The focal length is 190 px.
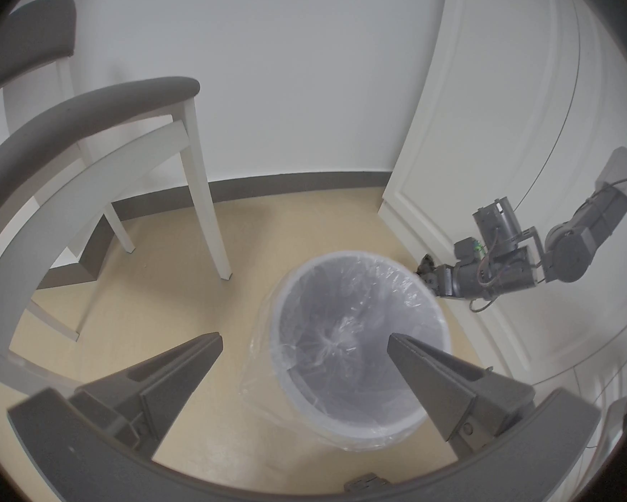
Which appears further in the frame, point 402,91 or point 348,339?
point 402,91

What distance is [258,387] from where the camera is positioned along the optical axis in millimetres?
319

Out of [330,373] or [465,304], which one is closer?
[330,373]

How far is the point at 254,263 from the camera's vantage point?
518 mm

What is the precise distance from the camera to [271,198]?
0.737 metres

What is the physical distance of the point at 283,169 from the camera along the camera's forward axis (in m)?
0.690

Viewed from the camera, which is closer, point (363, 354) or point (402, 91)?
point (363, 354)

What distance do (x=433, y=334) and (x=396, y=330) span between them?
0.075 metres

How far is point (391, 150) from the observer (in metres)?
0.798

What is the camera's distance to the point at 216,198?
0.659 meters

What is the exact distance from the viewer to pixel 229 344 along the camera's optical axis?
0.364 m

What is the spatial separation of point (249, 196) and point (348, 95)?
54.4cm

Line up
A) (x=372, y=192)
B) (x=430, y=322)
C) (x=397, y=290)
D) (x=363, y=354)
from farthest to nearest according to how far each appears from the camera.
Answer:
(x=372, y=192)
(x=363, y=354)
(x=397, y=290)
(x=430, y=322)

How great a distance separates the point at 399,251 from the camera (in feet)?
2.138

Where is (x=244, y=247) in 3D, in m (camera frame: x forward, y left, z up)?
(0.552, 0.213, 0.012)

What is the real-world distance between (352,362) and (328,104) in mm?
760

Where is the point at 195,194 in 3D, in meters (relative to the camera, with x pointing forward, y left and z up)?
(0.274, 0.201, 0.095)

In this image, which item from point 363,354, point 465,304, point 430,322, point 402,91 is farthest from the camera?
point 402,91

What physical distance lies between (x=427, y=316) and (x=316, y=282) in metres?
0.171

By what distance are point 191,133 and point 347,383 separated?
47.0 centimetres

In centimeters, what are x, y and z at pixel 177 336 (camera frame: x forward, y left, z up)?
(34.4, 31.2, -20.0)

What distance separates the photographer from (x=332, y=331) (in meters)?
0.348

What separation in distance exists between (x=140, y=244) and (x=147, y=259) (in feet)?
0.289
